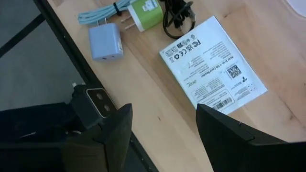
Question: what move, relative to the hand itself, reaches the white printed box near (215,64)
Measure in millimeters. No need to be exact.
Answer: 69 mm to the right, then 13 mm up, then 97 mm forward

